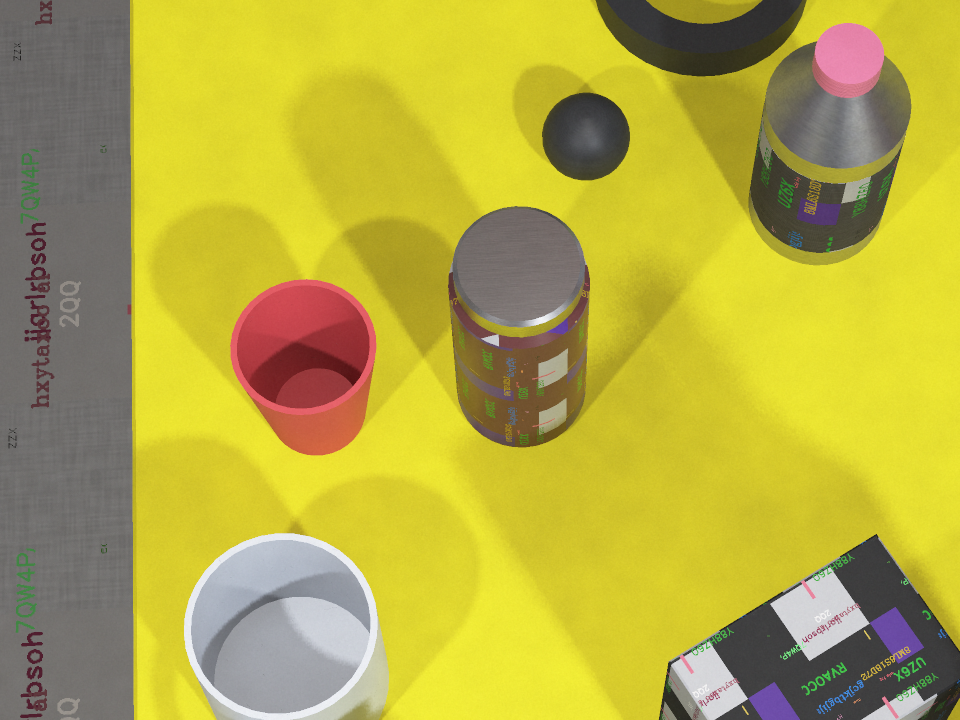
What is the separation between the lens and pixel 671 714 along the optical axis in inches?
42.18

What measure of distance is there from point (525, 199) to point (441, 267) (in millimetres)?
55

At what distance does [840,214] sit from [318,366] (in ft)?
0.841

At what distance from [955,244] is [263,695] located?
39.8 centimetres

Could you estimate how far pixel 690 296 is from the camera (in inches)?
49.71

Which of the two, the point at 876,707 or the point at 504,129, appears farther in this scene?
the point at 504,129

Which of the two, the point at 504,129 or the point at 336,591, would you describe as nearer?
the point at 336,591

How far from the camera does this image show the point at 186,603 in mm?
1211

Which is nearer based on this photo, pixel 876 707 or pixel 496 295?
pixel 876 707

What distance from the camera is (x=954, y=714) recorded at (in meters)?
1.183

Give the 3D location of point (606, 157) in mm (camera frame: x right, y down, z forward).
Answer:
(61, -97, 1257)

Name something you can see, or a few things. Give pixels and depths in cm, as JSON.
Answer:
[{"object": "cup", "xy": [306, 363], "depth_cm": 124.3}, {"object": "ball", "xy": [586, 136], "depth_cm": 125.1}]

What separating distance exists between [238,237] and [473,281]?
0.692 feet

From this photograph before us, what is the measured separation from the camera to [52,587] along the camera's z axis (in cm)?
184.8

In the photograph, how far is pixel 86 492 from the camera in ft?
6.147

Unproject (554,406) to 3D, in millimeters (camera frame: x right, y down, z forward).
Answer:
(34, 21, 1191)

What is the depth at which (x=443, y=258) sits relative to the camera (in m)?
1.273

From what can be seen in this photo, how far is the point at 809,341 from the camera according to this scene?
4.110 feet
